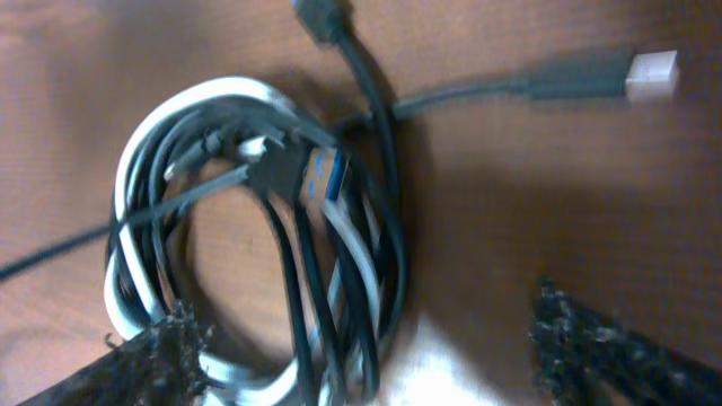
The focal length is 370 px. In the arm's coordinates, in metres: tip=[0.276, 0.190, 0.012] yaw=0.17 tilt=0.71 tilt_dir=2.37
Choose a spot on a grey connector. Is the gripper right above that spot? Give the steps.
Grey connector: pixel (652, 77)
Going straight down, the gripper lands at: (369, 329)
Error right in the image: about 0.071 m
Error up in the image: about 0.065 m
Image right, in the arm's axes = (cos(yaw), sin(yaw)) = (cos(0.17), sin(0.17)) = (0.986, 0.169)
Image up, in the arm's axes = (-sin(yaw), cos(yaw)) = (-0.169, 0.986)
Move = error right * image right + error up * image up = 0.071 * (0.986, 0.169) + 0.065 * (-0.169, 0.986) = (0.059, 0.076) m
New position = tip + move = (0.276, 0.190) + (0.059, 0.076) = (0.335, 0.266) m
Length of the move = sqrt(0.059^2 + 0.076^2) = 0.096 m
Lined up (within 0.02 m)? 0.096 >= 0.02, so no
